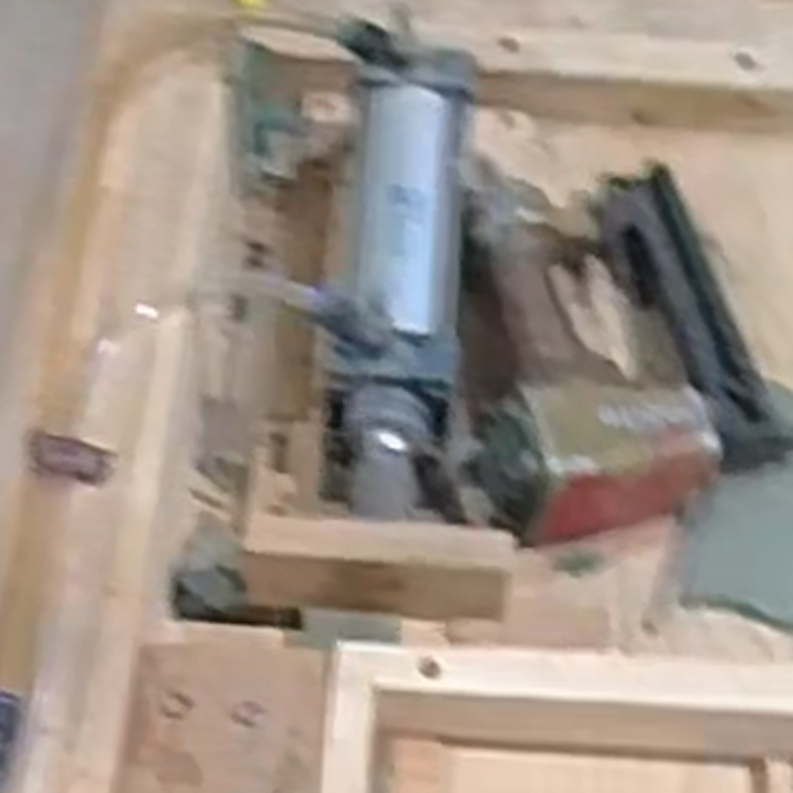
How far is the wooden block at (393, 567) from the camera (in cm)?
73.1
